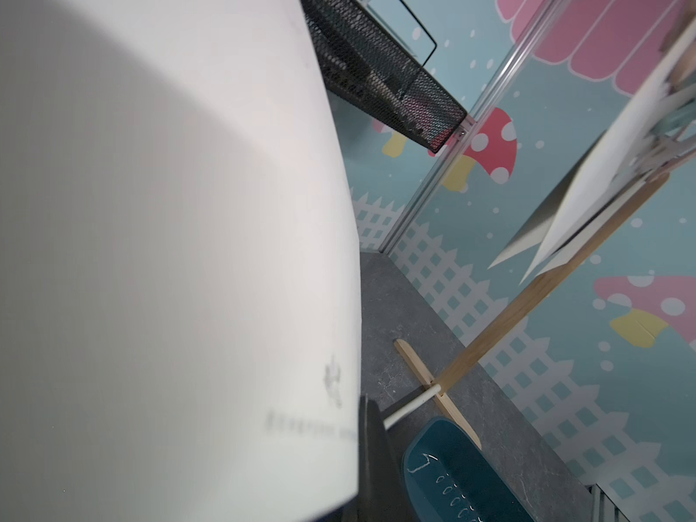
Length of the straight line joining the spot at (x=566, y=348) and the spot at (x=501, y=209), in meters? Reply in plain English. Somewhere around 0.345 metres.
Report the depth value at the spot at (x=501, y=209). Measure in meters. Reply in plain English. Maybe 0.758 metres.
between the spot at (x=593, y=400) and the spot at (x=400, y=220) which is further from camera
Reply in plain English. The spot at (x=400, y=220) lies farther out.
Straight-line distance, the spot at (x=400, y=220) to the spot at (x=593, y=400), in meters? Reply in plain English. That's roughly 0.627 metres.
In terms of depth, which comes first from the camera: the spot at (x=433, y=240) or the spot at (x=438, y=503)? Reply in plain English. The spot at (x=438, y=503) is in front.
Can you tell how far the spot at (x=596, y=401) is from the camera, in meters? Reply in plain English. Around 0.631 metres.
